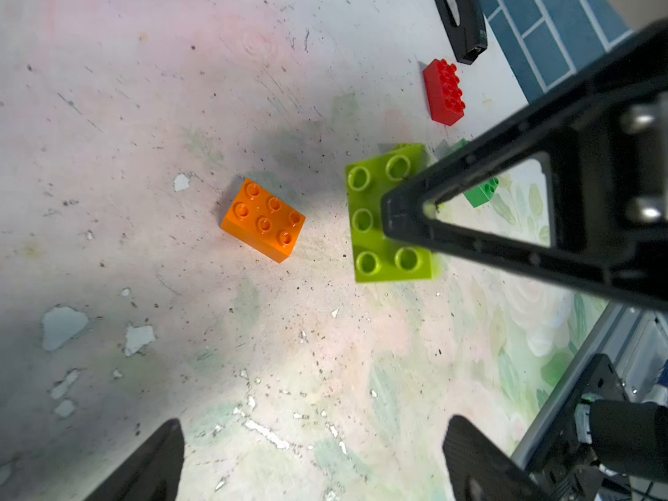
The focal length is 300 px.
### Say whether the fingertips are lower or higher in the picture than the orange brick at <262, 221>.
lower

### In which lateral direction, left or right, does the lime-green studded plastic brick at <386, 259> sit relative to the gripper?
right

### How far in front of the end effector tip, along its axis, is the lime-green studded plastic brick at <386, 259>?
roughly 3.8 centimeters

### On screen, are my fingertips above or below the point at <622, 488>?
above

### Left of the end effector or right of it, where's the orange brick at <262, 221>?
left

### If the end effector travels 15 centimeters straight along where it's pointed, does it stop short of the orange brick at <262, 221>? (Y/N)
N

